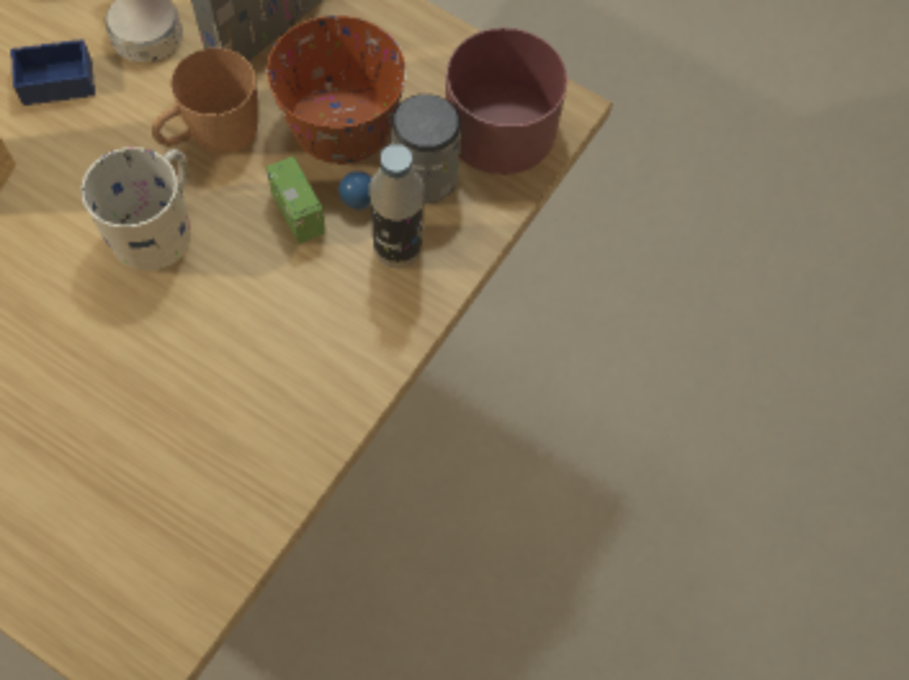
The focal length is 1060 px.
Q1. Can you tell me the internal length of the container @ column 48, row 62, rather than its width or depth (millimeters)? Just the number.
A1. 75

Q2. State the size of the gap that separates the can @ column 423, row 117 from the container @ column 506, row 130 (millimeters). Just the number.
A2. 11

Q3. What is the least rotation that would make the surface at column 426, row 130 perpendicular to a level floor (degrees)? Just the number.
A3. 90

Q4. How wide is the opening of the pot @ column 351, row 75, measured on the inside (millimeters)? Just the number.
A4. 148

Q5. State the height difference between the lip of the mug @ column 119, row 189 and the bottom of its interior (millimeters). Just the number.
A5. 93

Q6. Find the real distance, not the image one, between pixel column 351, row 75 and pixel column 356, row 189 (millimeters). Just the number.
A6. 177

